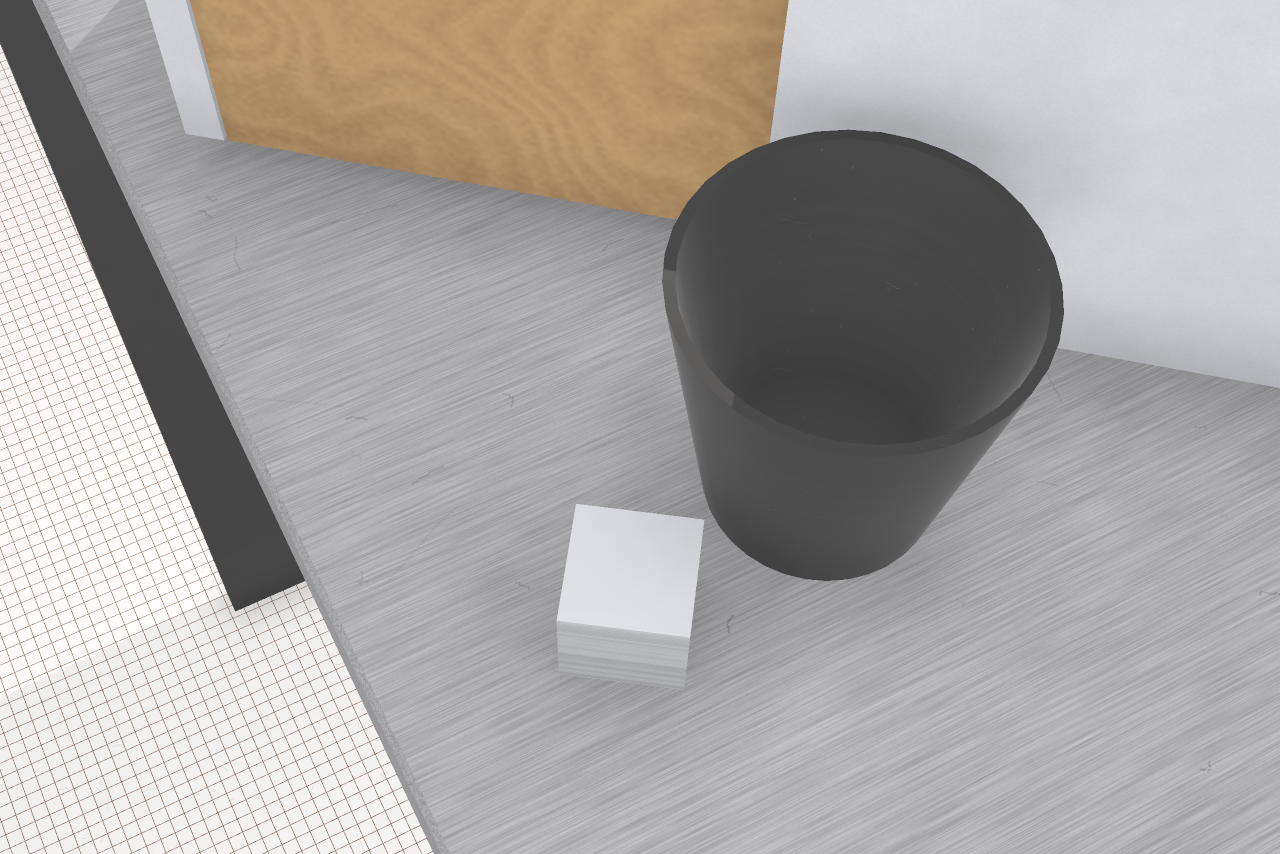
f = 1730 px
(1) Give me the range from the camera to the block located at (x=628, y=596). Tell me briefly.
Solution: Approximately 413 millimeters.
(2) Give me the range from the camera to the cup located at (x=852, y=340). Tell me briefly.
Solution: Approximately 468 millimeters.
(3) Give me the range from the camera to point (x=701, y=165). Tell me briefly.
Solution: Approximately 480 millimeters.
